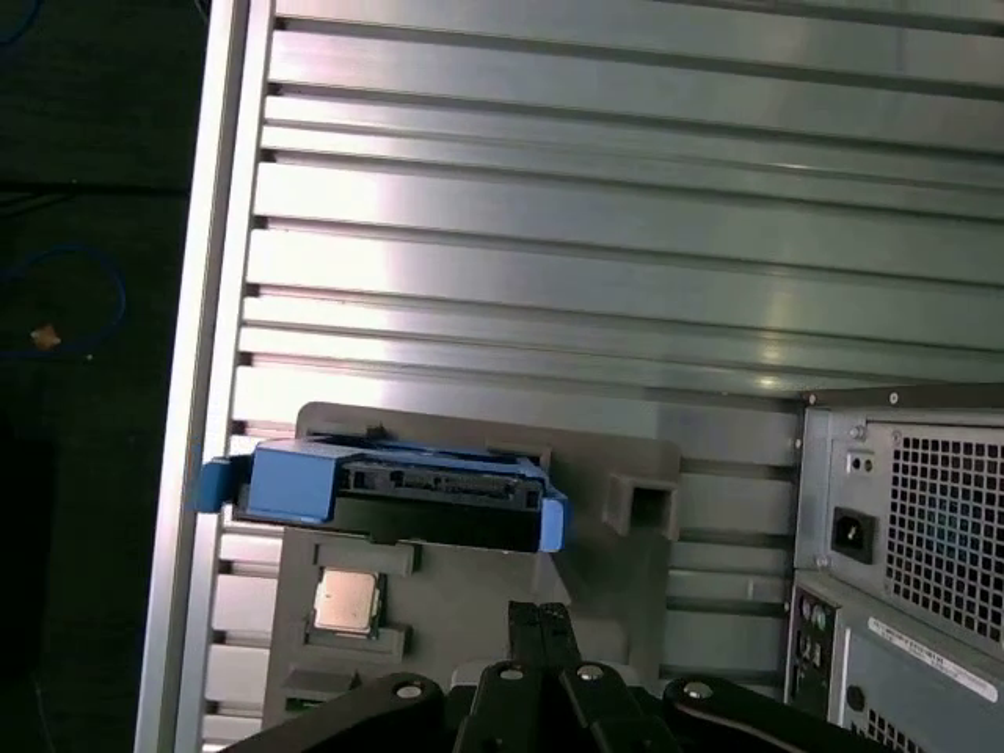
For my lab report, what is the width of the small square chip?
1. 56mm 2. 12mm 3. 34mm 4. 20mm
Answer: 3
Estimate how far the disk at (383, 491) lies from the holder at (471, 571) in the physical scene.
1. 25mm 2. 162mm 3. 46mm 4. 87mm
Answer: 2
